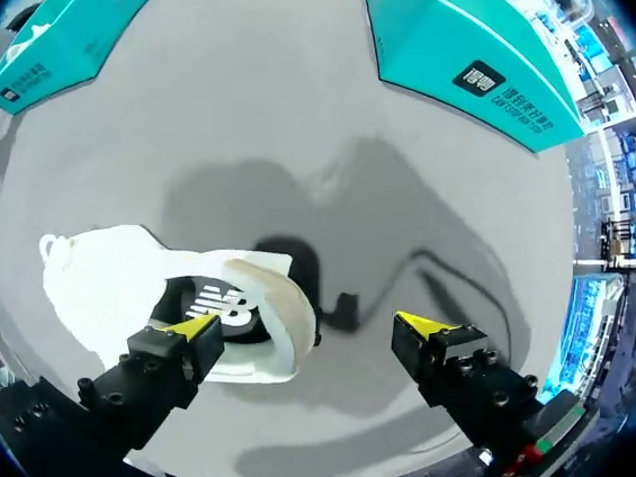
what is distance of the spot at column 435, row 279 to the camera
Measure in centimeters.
around 24.7 cm
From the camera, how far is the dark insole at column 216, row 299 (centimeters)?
around 18.5 cm
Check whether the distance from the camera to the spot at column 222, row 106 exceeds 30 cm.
no
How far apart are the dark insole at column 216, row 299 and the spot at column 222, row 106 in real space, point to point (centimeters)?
around 19.3 cm
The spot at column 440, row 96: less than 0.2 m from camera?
no
